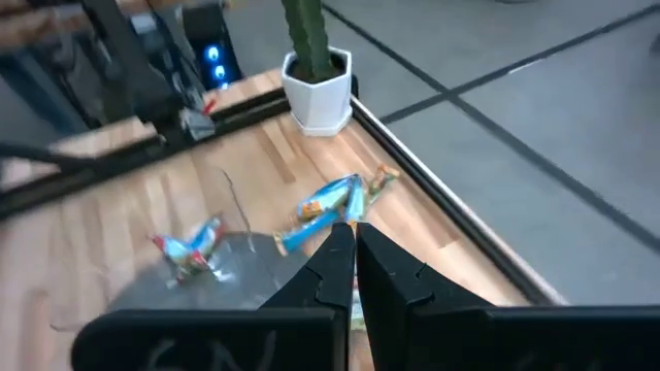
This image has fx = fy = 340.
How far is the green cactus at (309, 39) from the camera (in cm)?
59.5
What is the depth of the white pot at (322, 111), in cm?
65.9
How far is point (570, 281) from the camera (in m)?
1.303
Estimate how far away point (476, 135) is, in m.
1.870
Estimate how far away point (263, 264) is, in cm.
52.9
